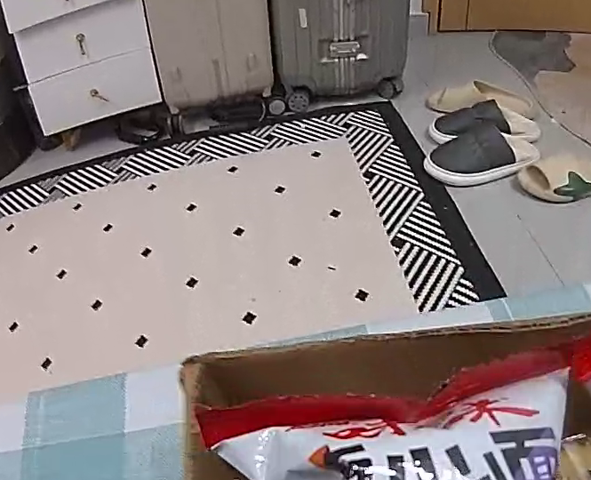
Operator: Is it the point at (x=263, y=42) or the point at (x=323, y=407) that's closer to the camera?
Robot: the point at (x=323, y=407)
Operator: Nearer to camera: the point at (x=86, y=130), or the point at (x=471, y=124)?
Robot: the point at (x=471, y=124)
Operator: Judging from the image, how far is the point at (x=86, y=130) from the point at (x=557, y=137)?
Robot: 5.3ft
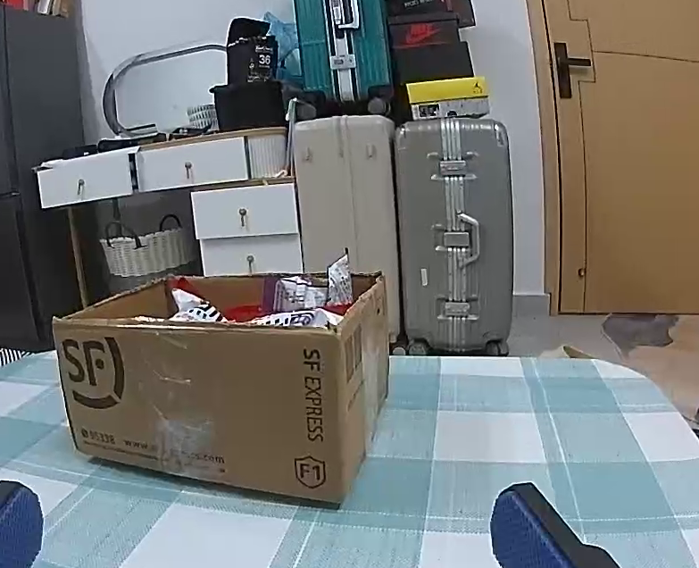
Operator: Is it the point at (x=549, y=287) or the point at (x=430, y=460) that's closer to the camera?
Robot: the point at (x=430, y=460)
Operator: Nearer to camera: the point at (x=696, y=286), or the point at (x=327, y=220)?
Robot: the point at (x=327, y=220)
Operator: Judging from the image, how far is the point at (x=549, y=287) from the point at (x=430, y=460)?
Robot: 7.1ft
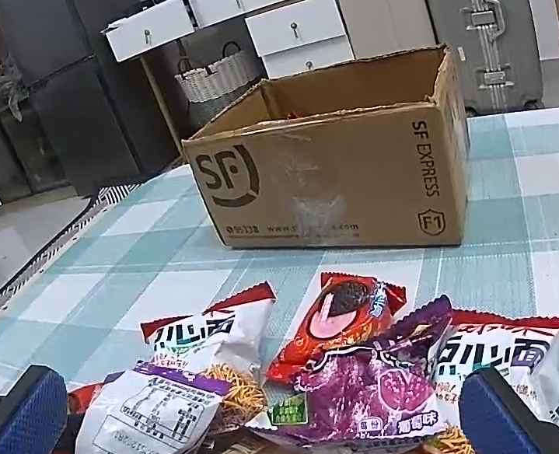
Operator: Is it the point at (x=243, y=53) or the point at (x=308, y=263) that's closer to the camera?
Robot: the point at (x=308, y=263)
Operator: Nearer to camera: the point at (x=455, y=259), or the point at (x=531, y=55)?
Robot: the point at (x=455, y=259)
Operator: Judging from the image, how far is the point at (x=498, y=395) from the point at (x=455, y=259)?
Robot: 0.8ft
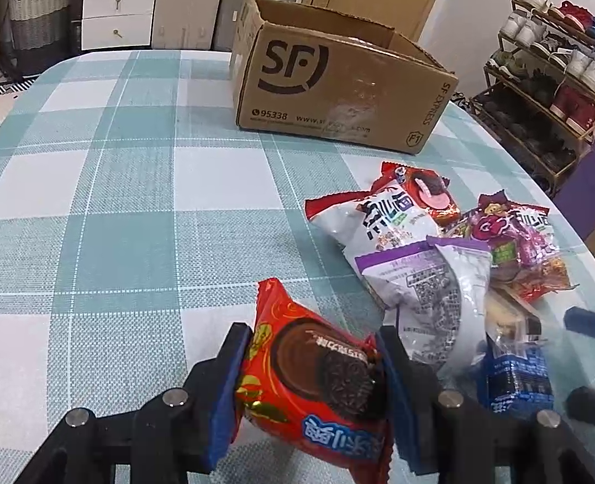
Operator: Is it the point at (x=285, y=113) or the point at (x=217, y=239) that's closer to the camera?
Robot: the point at (x=217, y=239)
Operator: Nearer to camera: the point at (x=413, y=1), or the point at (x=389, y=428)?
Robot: the point at (x=389, y=428)
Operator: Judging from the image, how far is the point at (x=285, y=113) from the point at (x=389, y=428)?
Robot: 1.1ft
